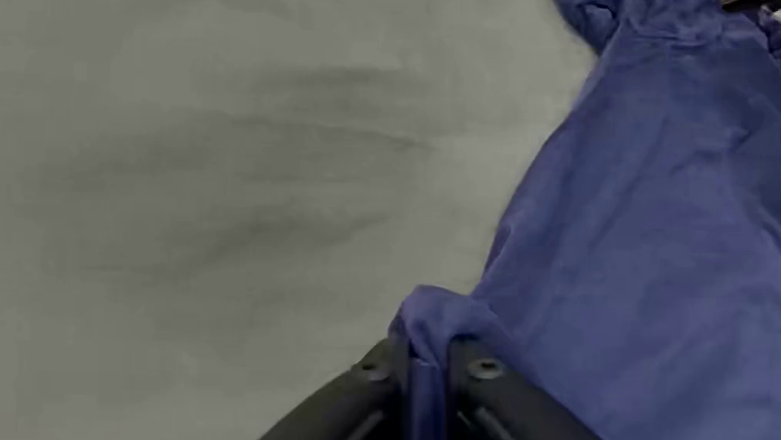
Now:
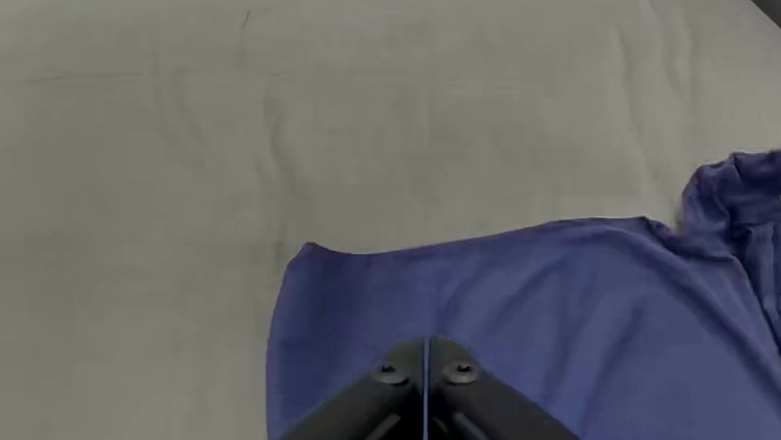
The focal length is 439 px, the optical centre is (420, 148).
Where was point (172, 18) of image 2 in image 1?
out of view
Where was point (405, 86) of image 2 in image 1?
out of view
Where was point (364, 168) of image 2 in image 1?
out of view
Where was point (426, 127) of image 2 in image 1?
out of view
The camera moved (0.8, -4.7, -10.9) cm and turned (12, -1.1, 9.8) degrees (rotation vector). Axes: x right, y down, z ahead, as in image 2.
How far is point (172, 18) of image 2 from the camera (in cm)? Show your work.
In image 1: out of view, so can't triangulate
Depth by eye ≈ 46.0 cm
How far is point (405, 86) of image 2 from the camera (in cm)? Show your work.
In image 1: out of view, so can't triangulate
Depth by eye ≈ 43.2 cm
